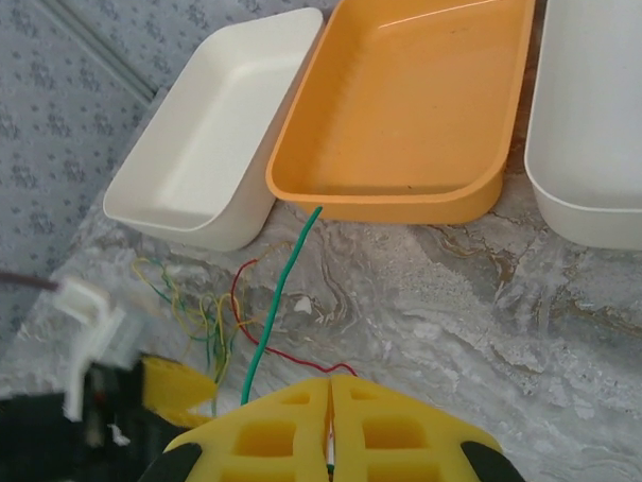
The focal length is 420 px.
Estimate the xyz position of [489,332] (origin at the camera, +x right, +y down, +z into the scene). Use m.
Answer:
(0.138, 0.075, 0.337)

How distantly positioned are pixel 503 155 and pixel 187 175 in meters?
0.482

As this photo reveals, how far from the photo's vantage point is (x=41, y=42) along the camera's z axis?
0.741 meters

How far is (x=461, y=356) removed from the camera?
1.112 feet

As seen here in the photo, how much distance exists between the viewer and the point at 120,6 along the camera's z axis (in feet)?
2.378

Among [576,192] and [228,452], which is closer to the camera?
[228,452]

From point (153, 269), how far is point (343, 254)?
0.297 meters

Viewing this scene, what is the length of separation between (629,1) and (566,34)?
0.238 feet

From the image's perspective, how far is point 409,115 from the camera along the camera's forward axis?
19.15 inches

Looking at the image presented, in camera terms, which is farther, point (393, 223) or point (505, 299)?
point (393, 223)

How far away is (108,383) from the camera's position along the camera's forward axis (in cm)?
26.2

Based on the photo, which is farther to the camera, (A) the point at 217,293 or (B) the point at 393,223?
(A) the point at 217,293

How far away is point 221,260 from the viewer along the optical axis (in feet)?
1.728

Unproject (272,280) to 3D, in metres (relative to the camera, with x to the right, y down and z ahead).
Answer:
(-0.055, 0.045, 0.472)

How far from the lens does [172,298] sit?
0.536 m

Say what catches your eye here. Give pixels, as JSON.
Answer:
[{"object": "green cable", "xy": [276, 298]}]

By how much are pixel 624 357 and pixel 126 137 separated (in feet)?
3.019

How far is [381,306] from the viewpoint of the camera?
1.291 ft
